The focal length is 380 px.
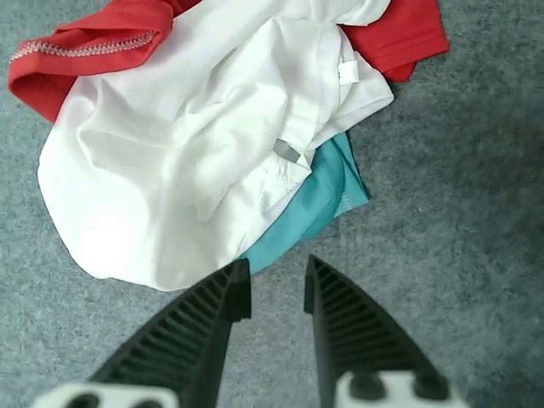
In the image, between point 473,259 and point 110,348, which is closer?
point 473,259

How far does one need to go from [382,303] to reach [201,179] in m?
0.153

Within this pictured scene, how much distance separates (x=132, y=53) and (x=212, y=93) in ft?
0.170

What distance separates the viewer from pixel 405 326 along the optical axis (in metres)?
0.269

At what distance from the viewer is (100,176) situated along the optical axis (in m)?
0.204

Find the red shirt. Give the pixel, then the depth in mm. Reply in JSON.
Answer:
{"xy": [119, 21], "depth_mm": 185}

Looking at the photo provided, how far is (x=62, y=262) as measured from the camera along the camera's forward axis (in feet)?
1.130

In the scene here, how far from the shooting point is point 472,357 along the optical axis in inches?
10.13

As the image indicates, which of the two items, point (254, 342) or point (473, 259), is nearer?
point (473, 259)

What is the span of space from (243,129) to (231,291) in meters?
0.140

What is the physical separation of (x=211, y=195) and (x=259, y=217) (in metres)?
0.035

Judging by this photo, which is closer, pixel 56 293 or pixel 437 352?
pixel 437 352

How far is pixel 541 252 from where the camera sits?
0.824 feet

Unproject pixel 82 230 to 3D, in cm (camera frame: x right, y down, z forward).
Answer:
(-10.4, 1.4, 21.3)

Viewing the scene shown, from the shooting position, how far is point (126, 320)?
0.325m

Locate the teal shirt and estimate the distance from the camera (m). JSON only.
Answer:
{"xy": [319, 200], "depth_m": 0.260}

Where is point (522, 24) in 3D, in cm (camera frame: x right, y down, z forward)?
(17.2, -12.4, 26.2)

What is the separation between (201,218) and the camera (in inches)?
9.78

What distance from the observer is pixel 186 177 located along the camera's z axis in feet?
0.743
